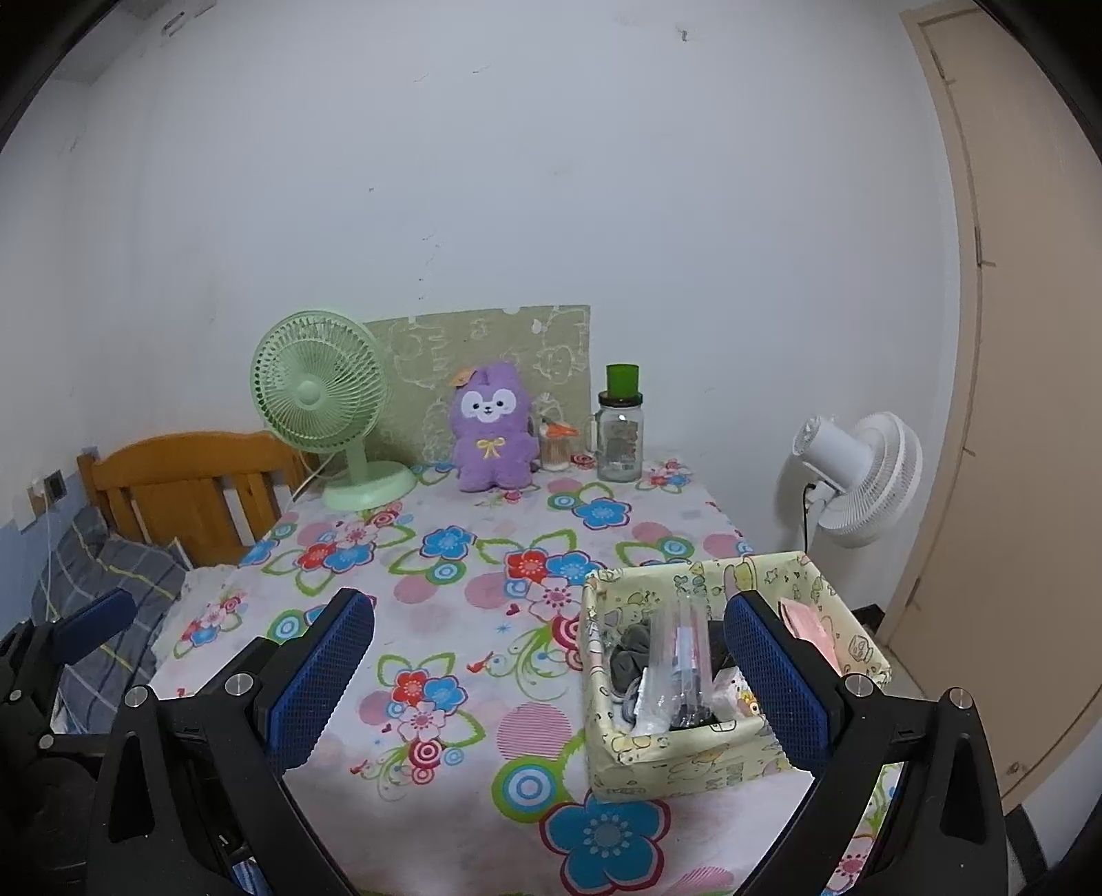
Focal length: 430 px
Q: Across, is the purple plush toy bigger than 0.05m? Yes or no?
A: Yes.
Q: How far is the fabric storage bin from where the picture was taken? In m, please. Just the number.
A: 0.18
Q: Roughly how far is the fabric storage bin at x=724, y=754 from the purple plush toy at x=495, y=446 in the actual scene? In m, please. Just the number.
A: 0.55
